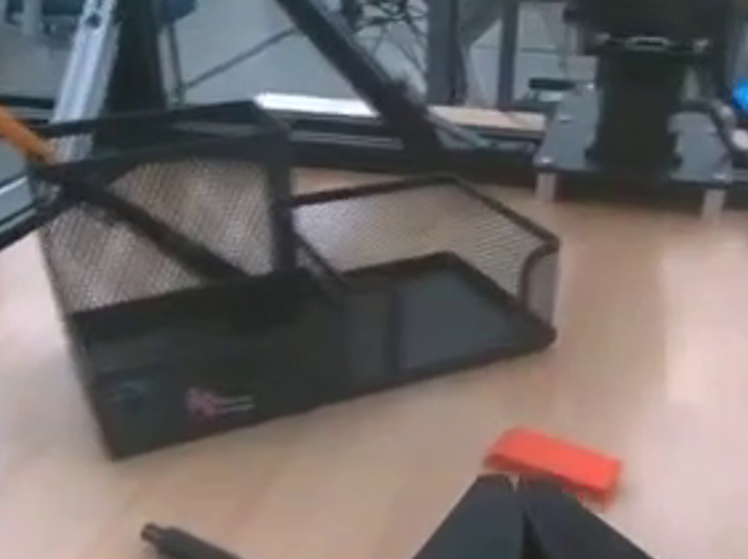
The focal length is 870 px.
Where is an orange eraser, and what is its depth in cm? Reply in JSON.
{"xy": [531, 453], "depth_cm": 32.8}
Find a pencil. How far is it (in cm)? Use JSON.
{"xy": [35, 153], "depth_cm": 33.0}
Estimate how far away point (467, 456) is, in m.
0.337
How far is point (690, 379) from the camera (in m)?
0.388
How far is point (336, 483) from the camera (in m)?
0.321
